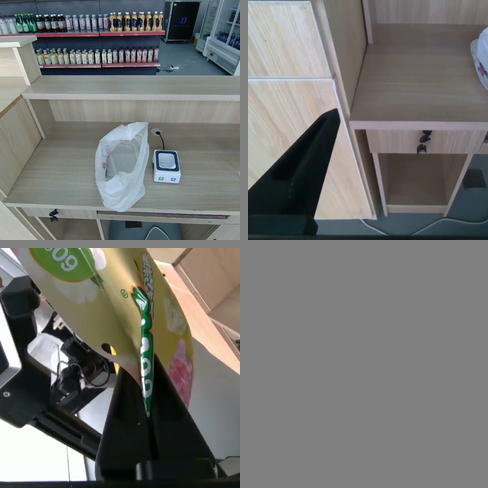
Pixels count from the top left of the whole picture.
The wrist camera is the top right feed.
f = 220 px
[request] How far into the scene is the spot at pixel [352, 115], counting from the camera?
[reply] That's 0.503 metres.
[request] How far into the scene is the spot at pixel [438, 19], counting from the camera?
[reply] That's 0.749 metres.
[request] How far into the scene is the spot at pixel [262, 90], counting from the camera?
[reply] That's 0.450 metres.
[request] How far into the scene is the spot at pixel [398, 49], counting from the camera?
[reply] That's 0.669 metres.
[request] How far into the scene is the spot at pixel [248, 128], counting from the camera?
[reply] That's 0.526 metres.
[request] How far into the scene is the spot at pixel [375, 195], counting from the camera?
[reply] That's 0.831 metres.
